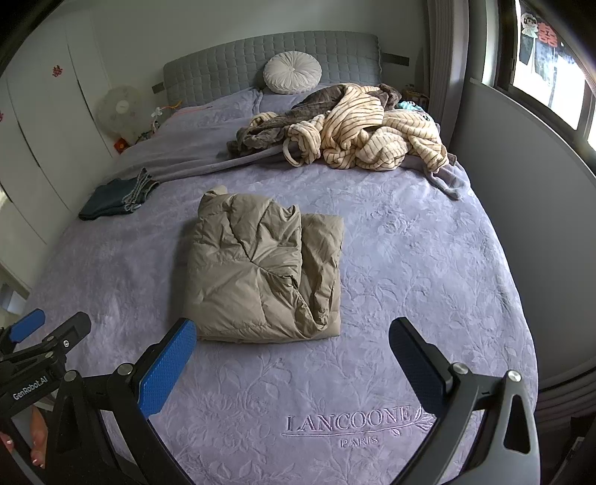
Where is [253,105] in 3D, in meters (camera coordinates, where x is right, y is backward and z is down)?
(-0.266, -1.229, -0.940)

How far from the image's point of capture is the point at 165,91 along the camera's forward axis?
1.377 m

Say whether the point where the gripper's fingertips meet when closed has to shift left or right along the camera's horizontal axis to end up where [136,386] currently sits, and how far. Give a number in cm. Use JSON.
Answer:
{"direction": "left", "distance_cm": 5.9}

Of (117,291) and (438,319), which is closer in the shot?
(438,319)

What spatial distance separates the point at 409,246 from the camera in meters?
0.499

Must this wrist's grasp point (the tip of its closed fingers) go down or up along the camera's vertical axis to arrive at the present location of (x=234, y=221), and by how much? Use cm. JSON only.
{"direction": "up", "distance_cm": 10.0}

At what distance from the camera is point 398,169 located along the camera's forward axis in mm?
689

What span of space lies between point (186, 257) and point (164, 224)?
19.0cm

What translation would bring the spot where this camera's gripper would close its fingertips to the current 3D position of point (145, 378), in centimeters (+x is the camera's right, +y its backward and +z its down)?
(-5.8, 6.6, 1.1)

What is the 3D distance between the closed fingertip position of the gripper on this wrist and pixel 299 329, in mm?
209

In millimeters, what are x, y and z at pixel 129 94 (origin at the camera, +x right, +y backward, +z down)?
(-1502, -1284, -1442)

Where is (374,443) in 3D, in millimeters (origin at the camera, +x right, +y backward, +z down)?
(126, -255, 301)

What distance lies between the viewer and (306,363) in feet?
1.210

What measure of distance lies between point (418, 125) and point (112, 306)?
43.39 inches

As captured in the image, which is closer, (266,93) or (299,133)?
(299,133)

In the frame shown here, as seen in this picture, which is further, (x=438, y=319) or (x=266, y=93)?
(x=266, y=93)

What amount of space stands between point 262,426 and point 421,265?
45.7 centimetres

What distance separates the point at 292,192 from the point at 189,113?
1.246m

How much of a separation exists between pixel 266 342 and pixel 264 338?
0.151 feet

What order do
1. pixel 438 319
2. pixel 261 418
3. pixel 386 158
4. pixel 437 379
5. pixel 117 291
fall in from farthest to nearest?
pixel 386 158 → pixel 117 291 → pixel 438 319 → pixel 261 418 → pixel 437 379

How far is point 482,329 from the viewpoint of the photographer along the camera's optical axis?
34.2cm

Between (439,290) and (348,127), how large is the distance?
539 mm

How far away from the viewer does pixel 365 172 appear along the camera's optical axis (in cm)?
70.4

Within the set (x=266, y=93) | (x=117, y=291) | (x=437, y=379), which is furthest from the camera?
(x=266, y=93)

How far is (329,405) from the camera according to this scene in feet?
1.026

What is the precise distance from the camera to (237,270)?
382mm

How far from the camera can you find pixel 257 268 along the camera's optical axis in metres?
0.379
